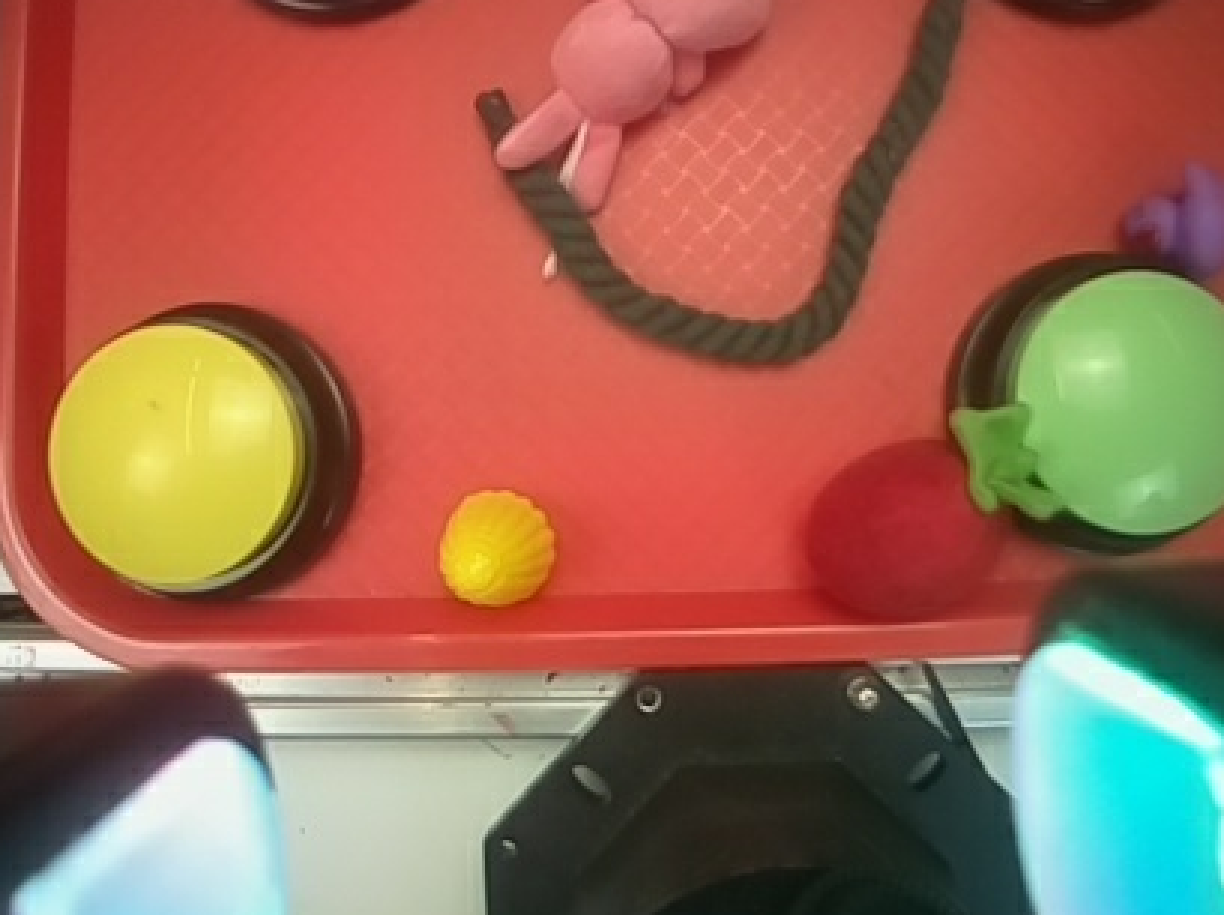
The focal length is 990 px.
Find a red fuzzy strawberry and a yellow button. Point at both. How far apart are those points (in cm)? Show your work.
Red fuzzy strawberry: pixel (902, 524), depth ≈ 25.4 cm
Yellow button: pixel (181, 453), depth ≈ 25.4 cm
Offset across the image ≈ 18.8 cm
Depth offset = 25.4 - 25.4 = 0.0 cm
Total distance = sqrt(offset across the image^2 + depth offset^2) = sqrt(18.8^2 + 0.0^2) = 18.8 cm
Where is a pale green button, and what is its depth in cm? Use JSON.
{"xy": [1132, 399], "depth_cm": 25.5}
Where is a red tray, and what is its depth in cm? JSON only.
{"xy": [647, 584], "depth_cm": 28.5}
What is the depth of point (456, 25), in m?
0.296
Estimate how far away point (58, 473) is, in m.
0.260
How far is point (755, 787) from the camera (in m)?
0.255
